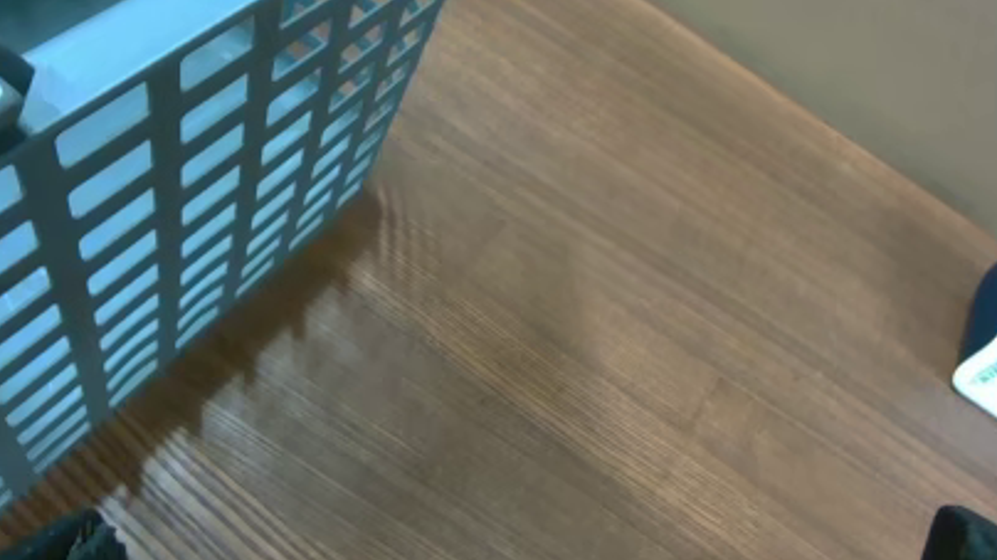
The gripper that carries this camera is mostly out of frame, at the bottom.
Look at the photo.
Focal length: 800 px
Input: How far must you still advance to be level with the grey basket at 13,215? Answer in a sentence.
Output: Moving straight along its axis, the tool tip reaches the level of the grey basket at 13,215 after 9.7 centimetres.
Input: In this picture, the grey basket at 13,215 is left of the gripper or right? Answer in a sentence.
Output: To grasp the grey basket at 13,215, the jaws have to slide left.
